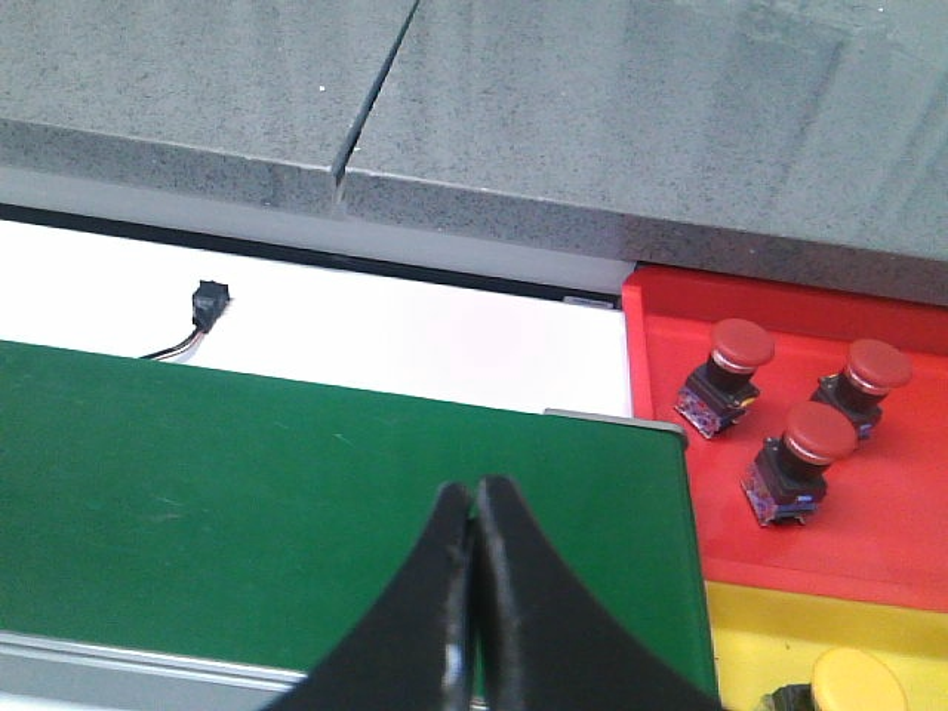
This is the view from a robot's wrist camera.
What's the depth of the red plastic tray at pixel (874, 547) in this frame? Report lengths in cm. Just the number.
43.2

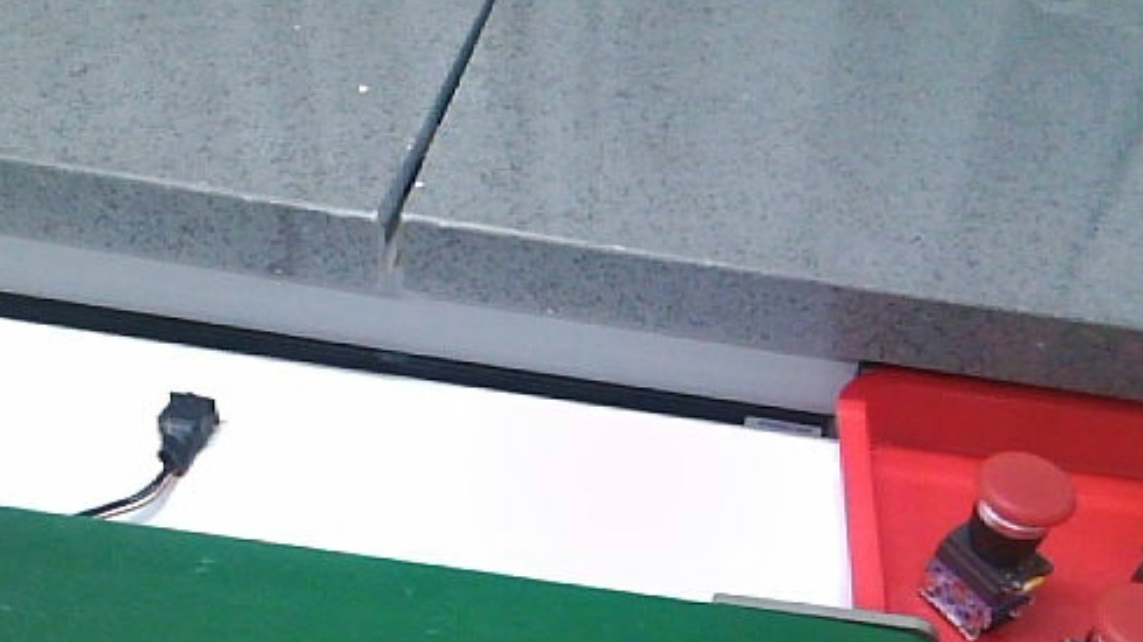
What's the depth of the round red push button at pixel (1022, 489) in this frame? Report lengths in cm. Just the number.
43.8

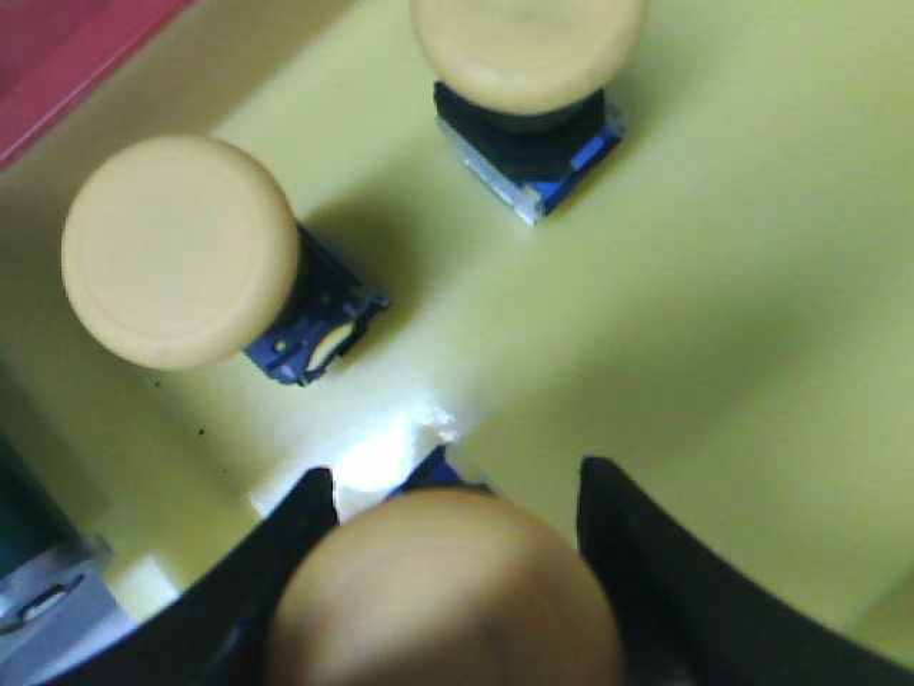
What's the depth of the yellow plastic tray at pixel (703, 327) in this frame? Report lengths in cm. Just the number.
17.9

